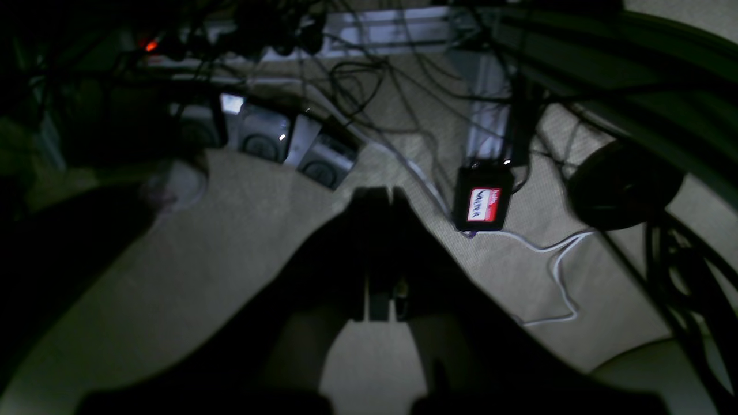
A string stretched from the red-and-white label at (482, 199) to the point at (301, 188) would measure 39.0 centimetres.
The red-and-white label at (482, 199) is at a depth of 63.1 centimetres.
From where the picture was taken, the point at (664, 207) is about 70.7 centimetres away.
